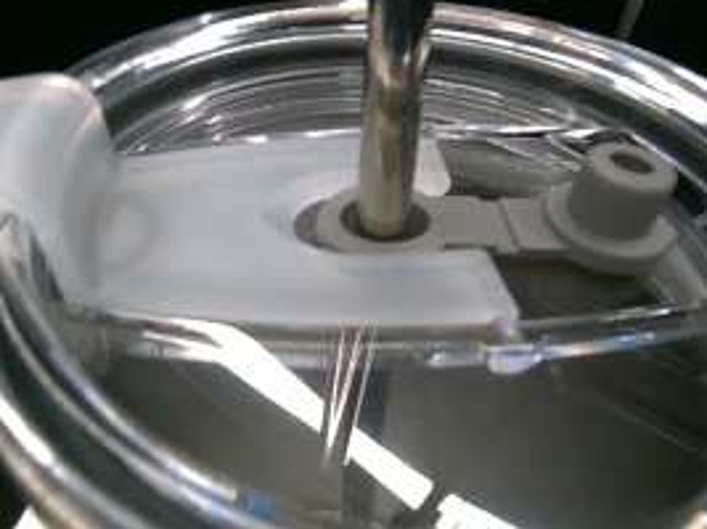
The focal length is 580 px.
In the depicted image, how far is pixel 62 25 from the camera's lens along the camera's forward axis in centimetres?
130.0

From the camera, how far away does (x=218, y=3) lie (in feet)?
5.053

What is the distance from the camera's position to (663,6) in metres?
1.648

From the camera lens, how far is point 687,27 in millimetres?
1657
